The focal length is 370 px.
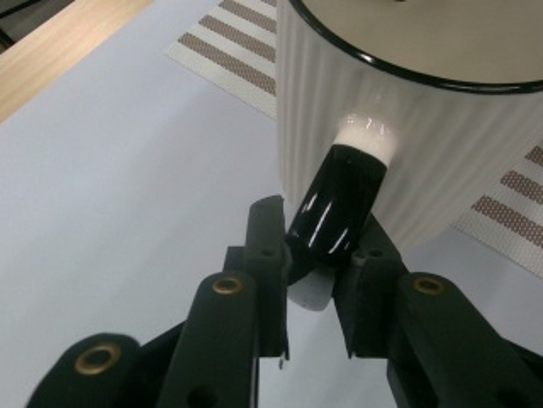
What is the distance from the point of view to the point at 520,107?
0.07m

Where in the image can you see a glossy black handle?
[331,209]

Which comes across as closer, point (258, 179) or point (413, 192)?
point (413, 192)

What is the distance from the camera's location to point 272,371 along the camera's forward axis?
0.17m

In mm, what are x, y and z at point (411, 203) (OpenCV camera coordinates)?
(34, 0, 90)

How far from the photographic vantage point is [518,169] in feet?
0.67

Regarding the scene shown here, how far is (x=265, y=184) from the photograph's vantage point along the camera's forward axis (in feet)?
0.70

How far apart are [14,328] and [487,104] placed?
0.23m

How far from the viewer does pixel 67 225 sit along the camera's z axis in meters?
0.21

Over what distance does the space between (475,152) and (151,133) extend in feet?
0.67

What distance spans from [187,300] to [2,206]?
135 millimetres

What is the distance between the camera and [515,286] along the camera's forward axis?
17.9cm

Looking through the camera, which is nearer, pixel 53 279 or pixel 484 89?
pixel 484 89

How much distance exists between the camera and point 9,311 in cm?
19.5

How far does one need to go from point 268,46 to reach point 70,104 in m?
0.14

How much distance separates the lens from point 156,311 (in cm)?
18.9

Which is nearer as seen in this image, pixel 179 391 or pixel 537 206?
pixel 179 391

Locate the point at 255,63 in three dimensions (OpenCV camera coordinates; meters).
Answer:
(-0.011, -0.097, 0.254)
